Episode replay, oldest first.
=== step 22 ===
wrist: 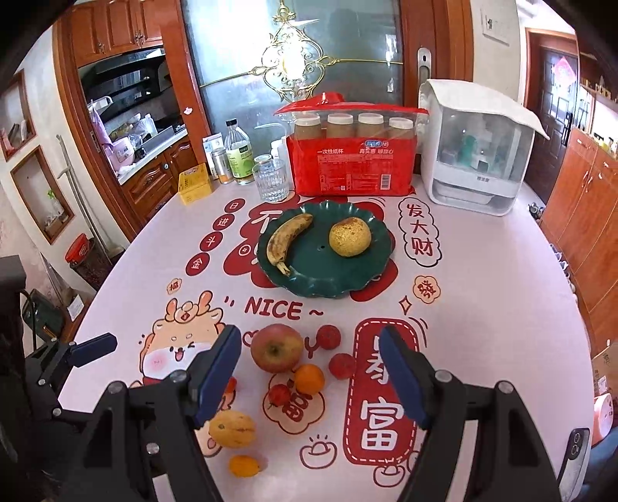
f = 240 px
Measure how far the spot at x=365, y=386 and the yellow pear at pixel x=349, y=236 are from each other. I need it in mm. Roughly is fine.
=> 219 mm.
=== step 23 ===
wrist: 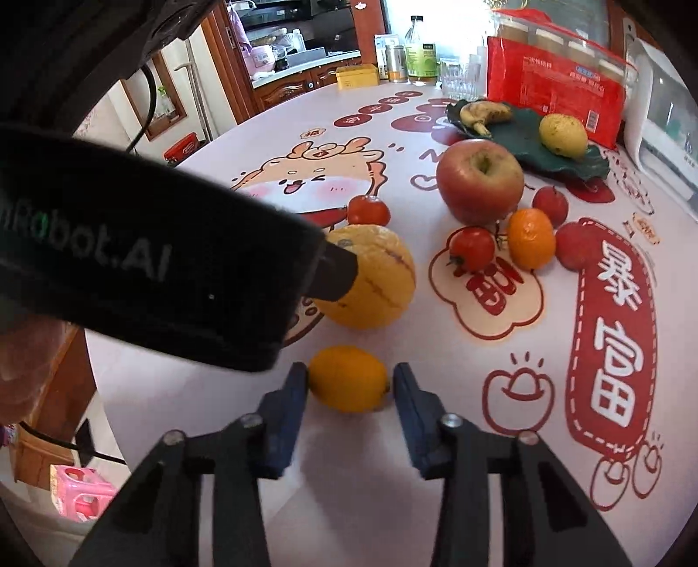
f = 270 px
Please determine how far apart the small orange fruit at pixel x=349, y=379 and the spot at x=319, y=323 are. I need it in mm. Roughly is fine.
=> 53 mm.
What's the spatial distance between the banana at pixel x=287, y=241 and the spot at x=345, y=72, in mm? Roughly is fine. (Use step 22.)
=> 473 mm.
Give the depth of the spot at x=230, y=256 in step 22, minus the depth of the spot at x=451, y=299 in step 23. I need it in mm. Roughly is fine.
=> 294 mm.
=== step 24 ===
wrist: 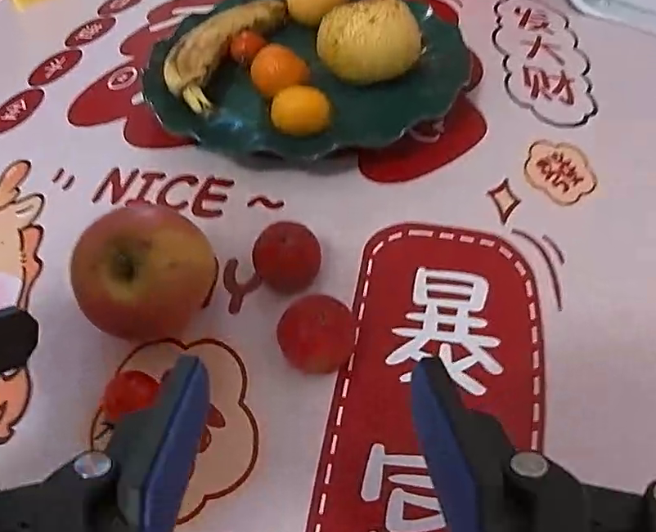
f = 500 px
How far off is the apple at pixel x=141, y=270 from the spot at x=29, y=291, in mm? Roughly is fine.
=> 108 mm.
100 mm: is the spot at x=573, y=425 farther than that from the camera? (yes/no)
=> Yes.
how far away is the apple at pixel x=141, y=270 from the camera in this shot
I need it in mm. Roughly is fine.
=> 193 mm.
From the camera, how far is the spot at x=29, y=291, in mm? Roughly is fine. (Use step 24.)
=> 246 mm.
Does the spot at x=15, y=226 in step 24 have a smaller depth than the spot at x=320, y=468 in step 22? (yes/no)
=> No.
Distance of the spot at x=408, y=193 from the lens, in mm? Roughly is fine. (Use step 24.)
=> 276 mm.
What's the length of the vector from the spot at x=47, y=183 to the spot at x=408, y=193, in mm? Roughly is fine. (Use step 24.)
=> 236 mm.
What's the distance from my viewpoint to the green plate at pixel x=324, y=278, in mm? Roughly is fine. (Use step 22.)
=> 375 mm.
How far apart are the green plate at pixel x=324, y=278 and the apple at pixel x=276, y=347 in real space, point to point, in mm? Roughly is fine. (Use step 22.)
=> 151 mm.
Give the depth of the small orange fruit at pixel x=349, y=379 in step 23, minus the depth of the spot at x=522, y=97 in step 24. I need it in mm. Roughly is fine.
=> -220 mm.
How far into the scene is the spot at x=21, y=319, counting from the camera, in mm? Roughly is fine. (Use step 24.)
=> 116 mm.
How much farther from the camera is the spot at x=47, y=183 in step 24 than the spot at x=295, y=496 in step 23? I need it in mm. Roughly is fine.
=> 196 mm.
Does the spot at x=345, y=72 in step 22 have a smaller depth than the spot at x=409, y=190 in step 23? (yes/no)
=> No.
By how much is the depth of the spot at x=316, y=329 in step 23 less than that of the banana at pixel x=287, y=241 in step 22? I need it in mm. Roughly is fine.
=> 256 mm.
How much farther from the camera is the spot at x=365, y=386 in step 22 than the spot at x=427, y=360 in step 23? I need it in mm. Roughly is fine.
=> 132 mm.
